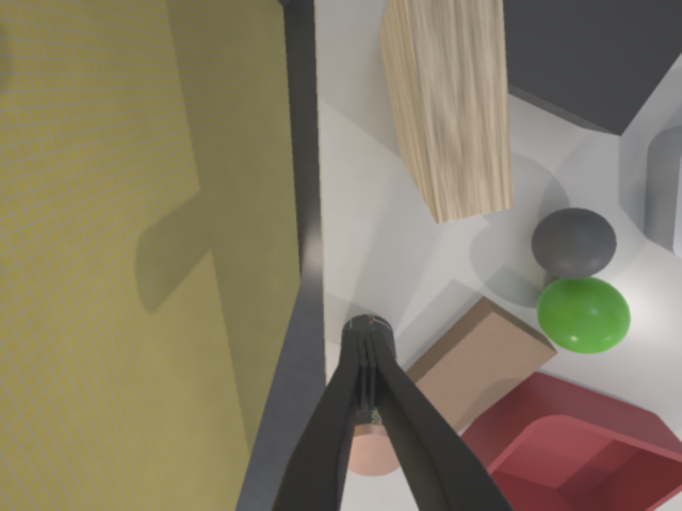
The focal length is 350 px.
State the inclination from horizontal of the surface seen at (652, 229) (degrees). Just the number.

90

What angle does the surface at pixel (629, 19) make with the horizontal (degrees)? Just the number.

0

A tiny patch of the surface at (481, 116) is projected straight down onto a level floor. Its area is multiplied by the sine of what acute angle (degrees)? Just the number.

90

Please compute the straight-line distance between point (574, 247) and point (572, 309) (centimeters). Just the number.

5.6

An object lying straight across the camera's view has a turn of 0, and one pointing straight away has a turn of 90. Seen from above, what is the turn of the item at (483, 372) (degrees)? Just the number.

56

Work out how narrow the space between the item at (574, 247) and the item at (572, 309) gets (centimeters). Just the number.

0.6

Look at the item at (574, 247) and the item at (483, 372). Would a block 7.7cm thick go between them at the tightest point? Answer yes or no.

No

